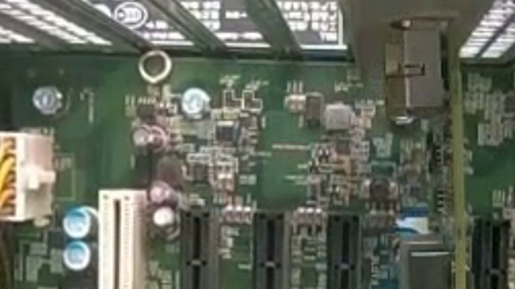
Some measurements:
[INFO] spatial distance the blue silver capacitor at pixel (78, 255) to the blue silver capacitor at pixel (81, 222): 9 millimetres
